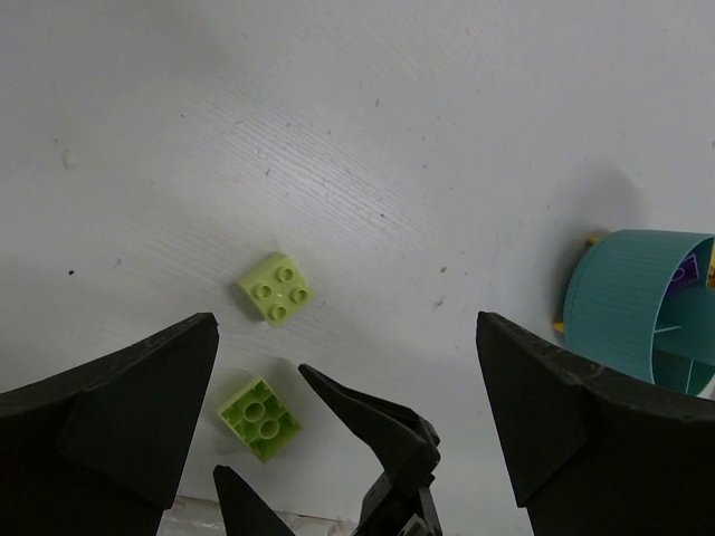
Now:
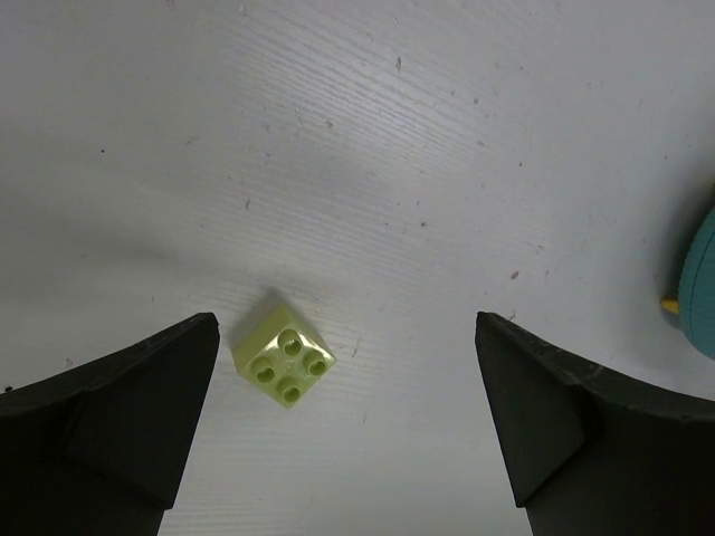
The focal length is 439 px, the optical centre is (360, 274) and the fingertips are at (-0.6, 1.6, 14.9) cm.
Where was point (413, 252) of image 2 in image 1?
[374, 234]
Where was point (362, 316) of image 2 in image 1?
[333, 275]
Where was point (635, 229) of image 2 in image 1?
[530, 256]
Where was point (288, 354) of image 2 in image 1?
[282, 279]
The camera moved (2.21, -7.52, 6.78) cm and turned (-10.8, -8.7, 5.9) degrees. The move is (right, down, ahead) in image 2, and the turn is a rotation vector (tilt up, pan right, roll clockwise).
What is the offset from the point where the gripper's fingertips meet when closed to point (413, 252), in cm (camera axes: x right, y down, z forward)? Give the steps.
Match in image 1: (374, 234)
Lens distortion: small
With the camera's turn undone = (374, 234) rotated by (10.8, 8.7, -5.9) degrees = (435, 142)
Shift in y = 142 - 252 = -110 px
Pixels from centre = 142 - 274 = -132 px
Depth = (focal length × move down - pixels from centre × move ahead) / shift = (439 × (-7.52) - (-132) × 6.78) / (-110) = (-3301.28 - (-894.96)) / (-110) = -2406.32 / (-110) = 21.9 cm
Right of the camera = (x - centre x) × depth / focal length = (413 - 360) × 21.9 / 439 = 2.6 cm
Down from the camera = (y - centre y) × depth / focal length = (252 - 274) × 21.9 / 439 = -1.1 cm
From the fingertips = (right, down, depth) - fingertips = (2.6, -1.1, 21.9) - (-0.6, 1.6, 14.9) = (3.2, -2.7, 7.0) cm
Would closing now pinch that exact spot? no
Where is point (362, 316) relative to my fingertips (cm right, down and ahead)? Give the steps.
Match in image 1: (333, 275)
Lens distortion: small
With the camera's turn undone = (333, 275) rotated by (10.8, 8.7, -5.9) degrees = (396, 191)
Shift in y = 191 - 316 = -125 px
Pixels from centre = 191 - 274 = -83 px
Depth = (focal length × move down - pixels from centre × move ahead) / shift = (439 × (-7.52) - (-83) × 6.78) / (-125) = (-3301.28 - (-562.74)) / (-125) = -2738.54 / (-125) = 21.9 cm
Right of the camera = (x - centre x) × depth / focal length = (362 - 360) × 21.9 / 439 = 0.1 cm
Down from the camera = (y - centre y) × depth / focal length = (316 - 274) × 21.9 / 439 = 2.1 cm
From the fingertips = (right, down, depth) - fingertips = (0.1, 2.1, 21.9) - (-0.6, 1.6, 14.9) = (0.7, 0.5, 7.0) cm
Would closing now pinch that exact spot? no
